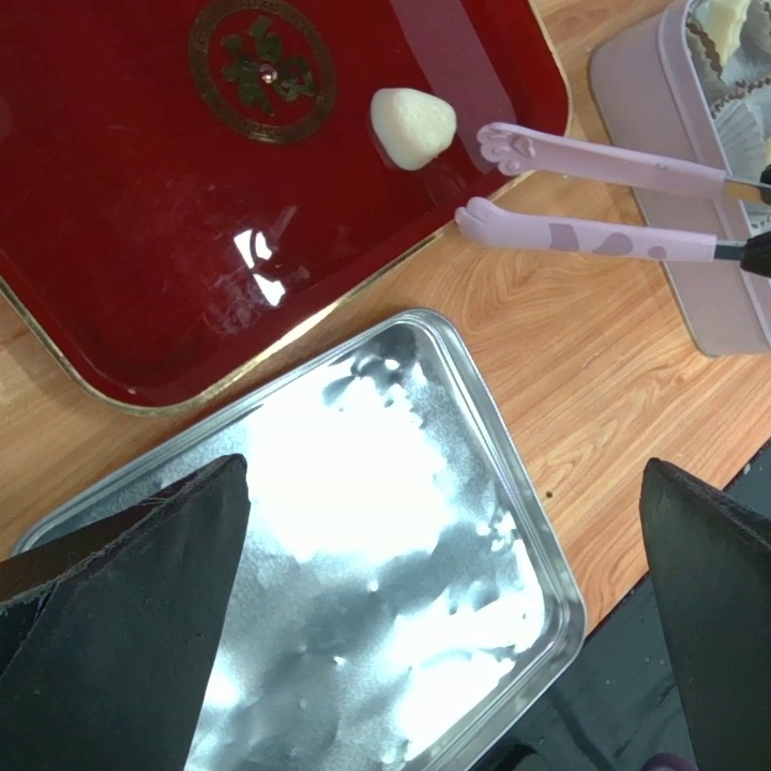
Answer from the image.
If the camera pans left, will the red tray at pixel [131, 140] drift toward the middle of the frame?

Yes

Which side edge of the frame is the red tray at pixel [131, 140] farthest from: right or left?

Right

